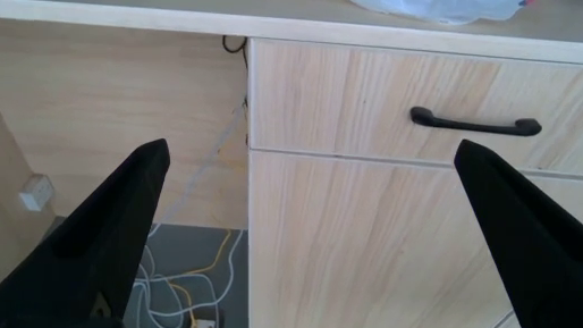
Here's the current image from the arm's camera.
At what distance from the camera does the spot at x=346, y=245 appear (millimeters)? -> 503
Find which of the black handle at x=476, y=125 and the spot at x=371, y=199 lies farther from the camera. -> spot at x=371, y=199
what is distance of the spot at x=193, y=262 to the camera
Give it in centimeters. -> 117.3
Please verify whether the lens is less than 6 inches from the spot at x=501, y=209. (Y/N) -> Y
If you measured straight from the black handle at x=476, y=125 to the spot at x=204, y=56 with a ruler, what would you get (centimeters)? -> 65.7
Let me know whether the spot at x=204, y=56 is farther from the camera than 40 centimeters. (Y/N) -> Y
